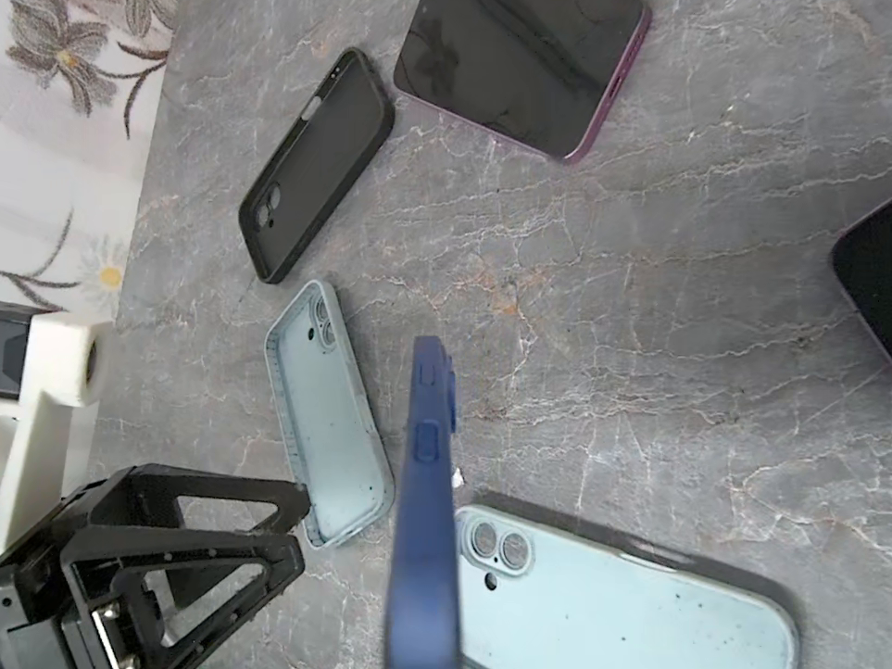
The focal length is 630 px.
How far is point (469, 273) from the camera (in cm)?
32.6
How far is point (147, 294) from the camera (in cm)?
60.7
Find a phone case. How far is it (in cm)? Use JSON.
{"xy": [343, 126], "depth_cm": 41.0}
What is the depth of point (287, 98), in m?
0.467
